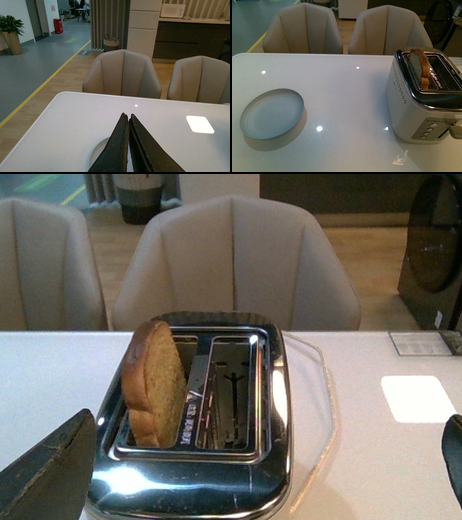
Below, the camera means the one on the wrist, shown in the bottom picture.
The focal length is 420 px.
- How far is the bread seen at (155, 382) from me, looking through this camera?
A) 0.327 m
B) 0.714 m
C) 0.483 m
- A
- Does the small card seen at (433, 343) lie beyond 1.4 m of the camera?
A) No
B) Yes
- A
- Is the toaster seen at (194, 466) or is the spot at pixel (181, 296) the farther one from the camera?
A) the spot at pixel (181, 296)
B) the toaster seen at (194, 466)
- A
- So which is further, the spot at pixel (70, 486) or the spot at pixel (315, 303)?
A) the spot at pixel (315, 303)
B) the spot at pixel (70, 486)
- A
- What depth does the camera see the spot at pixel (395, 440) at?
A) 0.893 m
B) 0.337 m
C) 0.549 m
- C
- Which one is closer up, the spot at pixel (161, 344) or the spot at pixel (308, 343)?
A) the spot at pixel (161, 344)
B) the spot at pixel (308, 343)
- A
